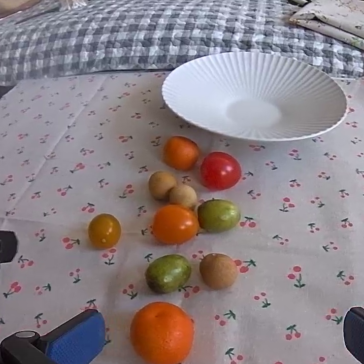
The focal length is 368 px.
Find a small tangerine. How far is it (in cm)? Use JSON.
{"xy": [181, 153], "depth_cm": 35.3}
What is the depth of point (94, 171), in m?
0.378
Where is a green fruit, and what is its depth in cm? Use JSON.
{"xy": [168, 273], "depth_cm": 26.5}
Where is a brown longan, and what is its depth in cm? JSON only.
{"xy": [218, 270], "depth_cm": 26.6}
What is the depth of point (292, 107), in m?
0.431
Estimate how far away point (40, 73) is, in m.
0.547
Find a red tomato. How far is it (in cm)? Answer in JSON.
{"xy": [220, 170], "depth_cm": 33.7}
